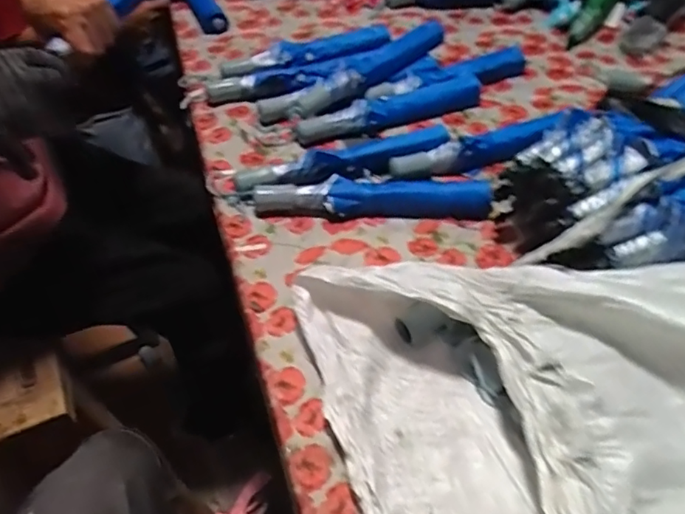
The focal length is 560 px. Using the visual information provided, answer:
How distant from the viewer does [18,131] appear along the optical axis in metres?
0.589

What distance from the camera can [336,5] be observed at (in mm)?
1233

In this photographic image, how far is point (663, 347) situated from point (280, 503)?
93.8cm

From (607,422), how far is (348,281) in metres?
0.297

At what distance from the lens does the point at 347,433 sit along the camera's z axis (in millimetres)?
571

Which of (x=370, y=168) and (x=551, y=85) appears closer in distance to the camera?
(x=370, y=168)

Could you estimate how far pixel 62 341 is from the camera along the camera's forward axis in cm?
141.0

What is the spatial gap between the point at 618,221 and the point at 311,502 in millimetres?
435

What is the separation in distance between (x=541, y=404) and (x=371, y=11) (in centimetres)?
96.3

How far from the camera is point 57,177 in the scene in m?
0.893

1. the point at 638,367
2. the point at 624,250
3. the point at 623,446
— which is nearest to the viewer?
the point at 623,446

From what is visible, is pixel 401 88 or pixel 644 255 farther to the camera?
pixel 401 88

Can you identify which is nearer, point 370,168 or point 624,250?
point 624,250

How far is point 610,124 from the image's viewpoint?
2.123ft

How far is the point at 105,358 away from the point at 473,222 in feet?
3.570

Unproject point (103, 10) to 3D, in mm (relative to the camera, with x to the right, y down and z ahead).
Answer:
(-300, -310, 725)

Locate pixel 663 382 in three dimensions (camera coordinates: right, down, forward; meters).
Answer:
(0.318, 0.125, 0.539)

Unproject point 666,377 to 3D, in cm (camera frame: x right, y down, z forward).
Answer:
(32.3, 12.0, 54.2)

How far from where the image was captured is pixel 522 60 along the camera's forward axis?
1.028 meters

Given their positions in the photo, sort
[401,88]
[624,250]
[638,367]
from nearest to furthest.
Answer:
[638,367], [624,250], [401,88]

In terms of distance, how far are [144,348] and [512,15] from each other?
3.970ft

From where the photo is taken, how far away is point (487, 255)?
0.752 meters

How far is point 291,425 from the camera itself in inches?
23.60
